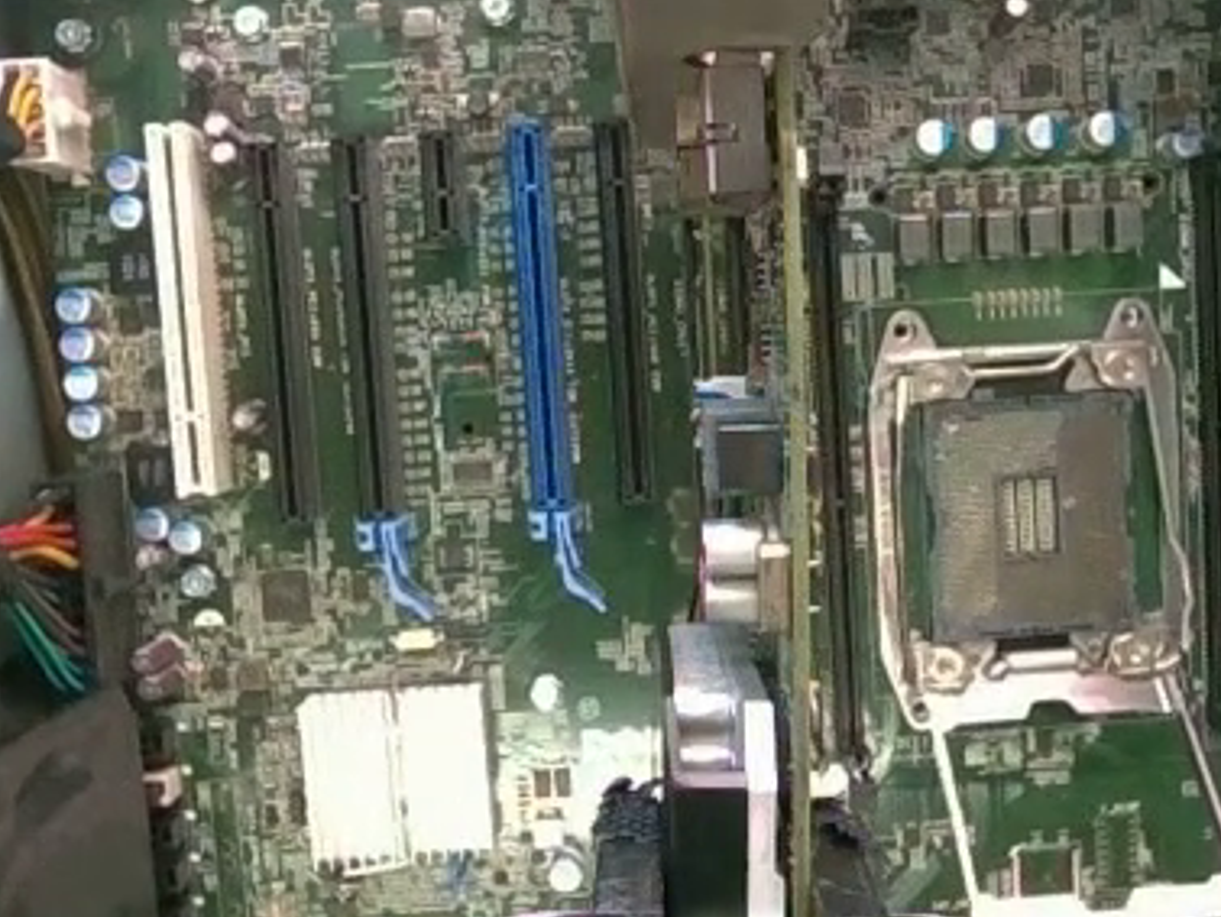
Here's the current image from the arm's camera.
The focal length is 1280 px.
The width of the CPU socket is 0.076 metres.
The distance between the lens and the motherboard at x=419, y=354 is 0.307 metres.
